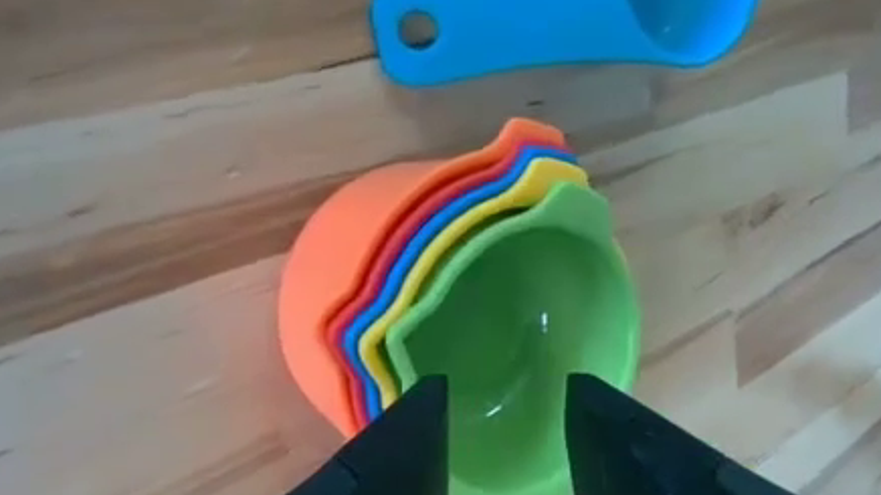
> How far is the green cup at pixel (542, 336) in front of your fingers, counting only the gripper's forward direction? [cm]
5.8 centimeters
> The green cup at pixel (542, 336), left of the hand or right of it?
right
